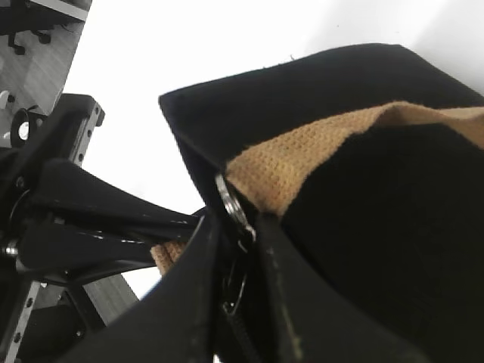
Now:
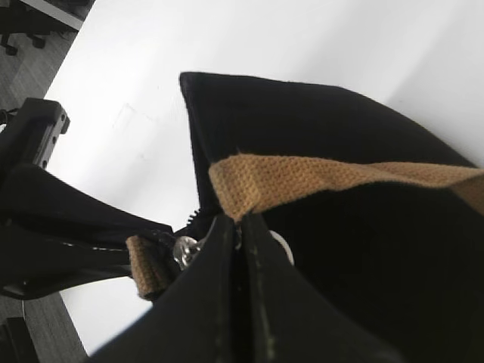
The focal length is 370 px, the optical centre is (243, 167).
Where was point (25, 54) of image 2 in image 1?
[33, 52]
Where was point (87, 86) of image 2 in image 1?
[103, 67]
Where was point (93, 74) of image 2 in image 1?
[107, 55]
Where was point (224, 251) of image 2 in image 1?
on the gripper
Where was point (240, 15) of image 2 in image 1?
out of view
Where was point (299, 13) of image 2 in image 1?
out of view
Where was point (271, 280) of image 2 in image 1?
on the gripper
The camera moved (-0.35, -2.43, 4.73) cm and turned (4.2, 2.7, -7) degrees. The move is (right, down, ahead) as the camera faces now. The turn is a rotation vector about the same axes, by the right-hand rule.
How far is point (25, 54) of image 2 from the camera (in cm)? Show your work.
In image 1: (33, 52)
Lens distortion: small
Corrected for the turn = (33, 52) rotated by (-4.2, -2.7, 7) degrees = (29, 53)
Shift in x = 29 - 25 = 4 px, too small to triangulate
Depth by eye ≈ 249.1 cm
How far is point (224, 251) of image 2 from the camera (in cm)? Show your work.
In image 1: it moves with the camera, so can't triangulate
Depth by eye ≈ 9.3 cm
